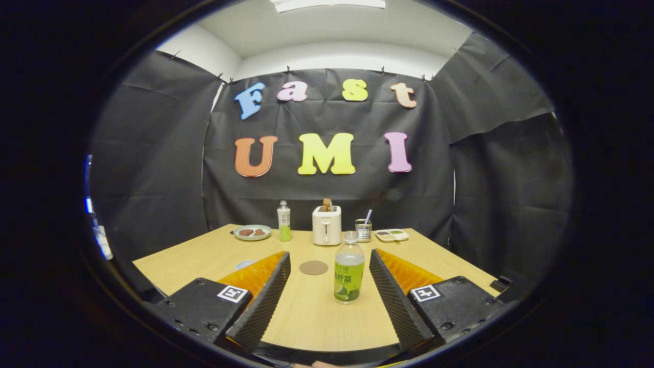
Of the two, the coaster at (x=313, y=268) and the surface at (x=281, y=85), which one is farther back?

surface at (x=281, y=85)

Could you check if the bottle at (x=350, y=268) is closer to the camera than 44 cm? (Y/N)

Y

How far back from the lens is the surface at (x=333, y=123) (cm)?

99.7

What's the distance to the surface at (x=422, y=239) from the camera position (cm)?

63.9

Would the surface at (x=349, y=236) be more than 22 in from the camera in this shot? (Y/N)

N

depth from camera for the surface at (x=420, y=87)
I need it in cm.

100.4

